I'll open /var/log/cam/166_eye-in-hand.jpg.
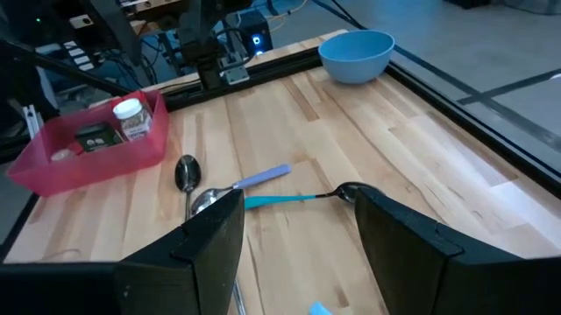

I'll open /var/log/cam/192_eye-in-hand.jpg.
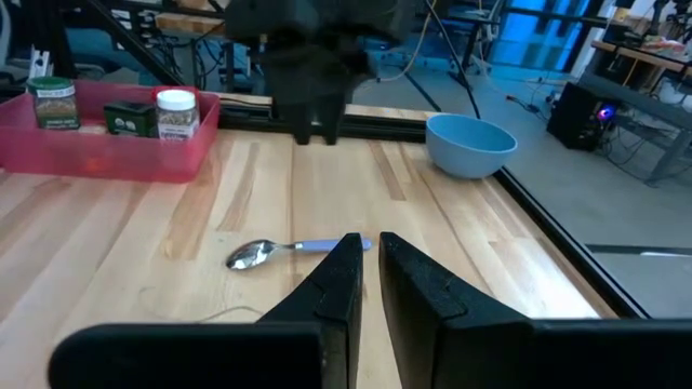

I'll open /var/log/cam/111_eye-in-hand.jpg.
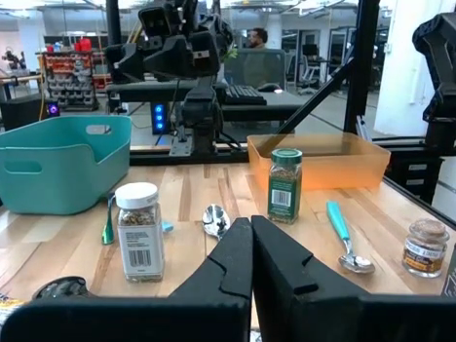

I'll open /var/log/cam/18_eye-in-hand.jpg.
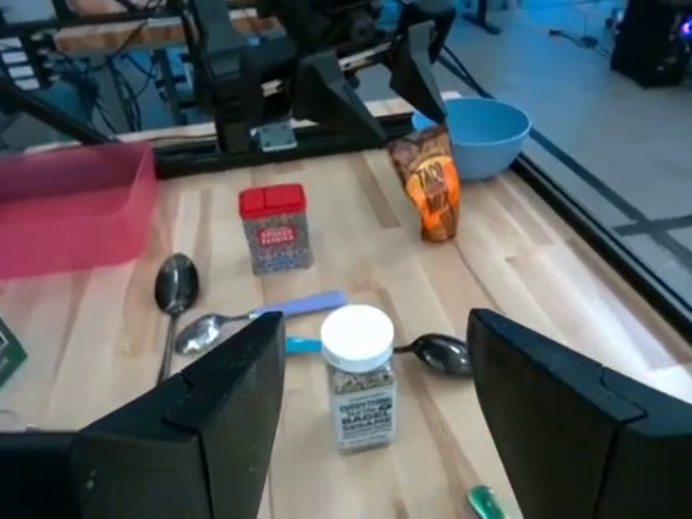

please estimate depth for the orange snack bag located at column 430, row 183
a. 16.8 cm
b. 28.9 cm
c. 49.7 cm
c
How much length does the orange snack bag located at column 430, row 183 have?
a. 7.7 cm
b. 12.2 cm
b
